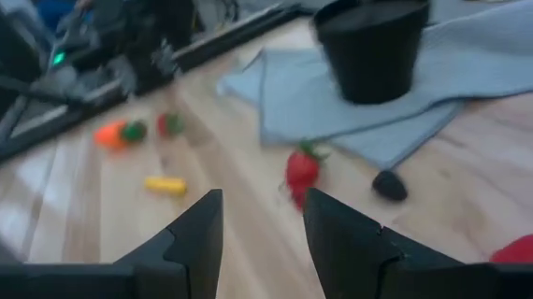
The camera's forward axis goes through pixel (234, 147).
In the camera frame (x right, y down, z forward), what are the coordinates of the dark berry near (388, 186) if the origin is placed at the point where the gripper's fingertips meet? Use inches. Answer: [4.4, 0.5, 5.1]
